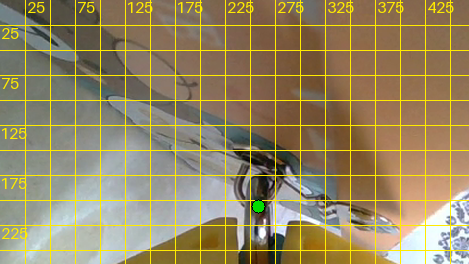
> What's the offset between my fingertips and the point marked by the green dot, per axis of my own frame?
left: 0.0 in, up: 0.6 in, back: 0.2 in
